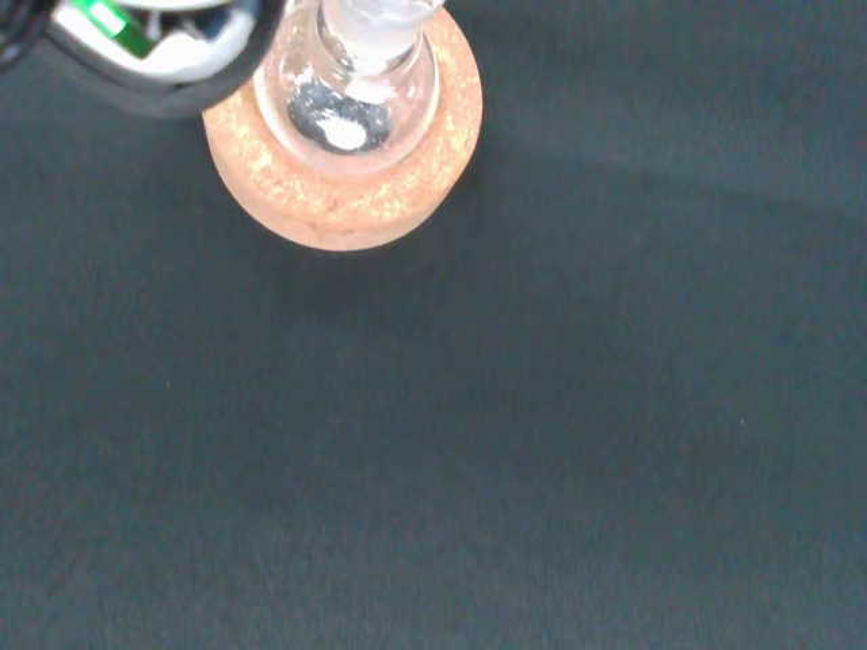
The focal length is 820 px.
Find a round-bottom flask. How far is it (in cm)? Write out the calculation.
Pixel: (347, 77)
Edges: (255, 87), (438, 87)
Size in pixels = 438 - 255 = 183 px
True size ≈ 4.9 cm
Distance = focal length * true size / size in pixels = 820 * 4.9 / 183 = 22.0 cm
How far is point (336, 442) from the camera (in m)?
0.244
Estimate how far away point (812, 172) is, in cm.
29.1
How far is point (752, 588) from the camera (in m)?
0.265
